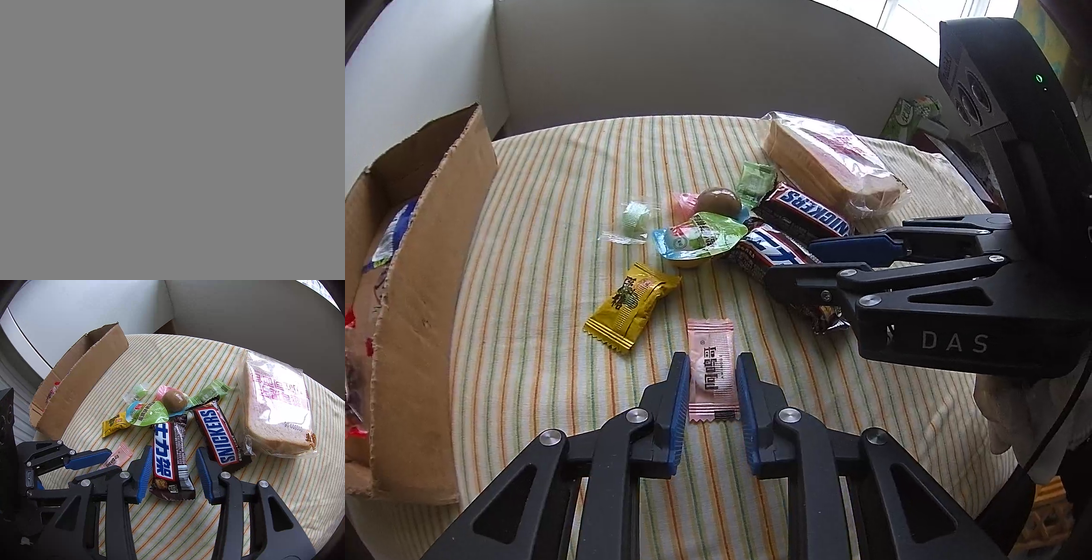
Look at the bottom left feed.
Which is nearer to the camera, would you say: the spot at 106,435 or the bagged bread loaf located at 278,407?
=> bagged bread loaf located at 278,407
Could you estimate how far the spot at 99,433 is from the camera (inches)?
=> 6.4
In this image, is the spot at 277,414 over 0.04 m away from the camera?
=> Yes.
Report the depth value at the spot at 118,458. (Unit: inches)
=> 5.4
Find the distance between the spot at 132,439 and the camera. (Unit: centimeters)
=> 14.8
